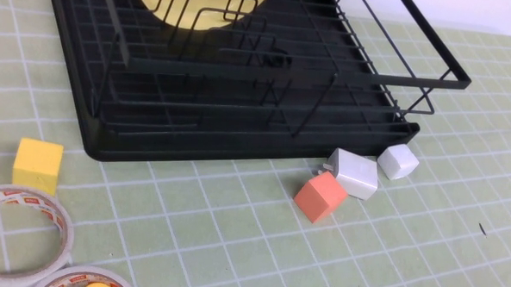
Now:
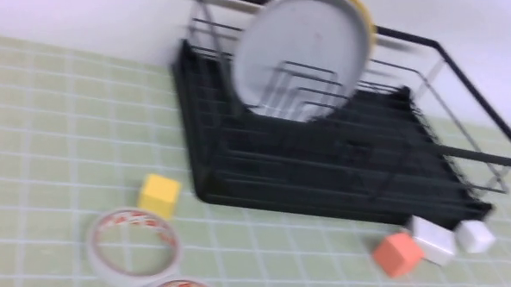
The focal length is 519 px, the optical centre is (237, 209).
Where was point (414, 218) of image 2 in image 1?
[338, 152]
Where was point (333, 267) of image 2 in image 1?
[252, 221]
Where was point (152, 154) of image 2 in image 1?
[28, 103]
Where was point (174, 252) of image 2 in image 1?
[63, 234]
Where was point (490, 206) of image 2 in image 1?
[416, 127]
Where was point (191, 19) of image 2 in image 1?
out of view
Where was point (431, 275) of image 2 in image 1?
[355, 213]
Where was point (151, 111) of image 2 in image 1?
[21, 41]
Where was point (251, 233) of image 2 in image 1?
[157, 193]
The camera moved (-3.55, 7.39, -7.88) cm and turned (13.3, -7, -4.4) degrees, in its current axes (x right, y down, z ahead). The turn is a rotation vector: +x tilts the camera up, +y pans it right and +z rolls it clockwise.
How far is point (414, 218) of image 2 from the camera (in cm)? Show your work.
In image 1: (338, 152)
Lens distortion: small
Corrected for the turn = (338, 152) rotated by (-13.3, 7, 4.4) degrees = (406, 284)
Disparity in y = 284 - 218 = 66 px
Pixels from centre = 284 - 209 = 75 px
Depth = (focal length * move down - pixels from centre * move ahead) / disparity = (519 * 7.39 - 75 * (-7.88)) / 66 = (3835.41 - (-591)) / 66 = 4426.41 / 66 = 67.1 cm
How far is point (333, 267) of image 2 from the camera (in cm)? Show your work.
In image 1: (252, 221)
Lens distortion: small
Corrected for the turn = (252, 221) rotated by (-13.3, 7, 4.4) degrees = (312, 349)
Disparity in y = 349 - 267 = 82 px
Pixels from centre = 349 - 209 = 140 px
Depth = (focal length * move down - pixels from centre * move ahead) / disparity = (519 * 7.39 - 140 * (-7.88)) / 82 = (3835.41 - (-1103.2)) / 82 = 4938.61 / 82 = 60.2 cm
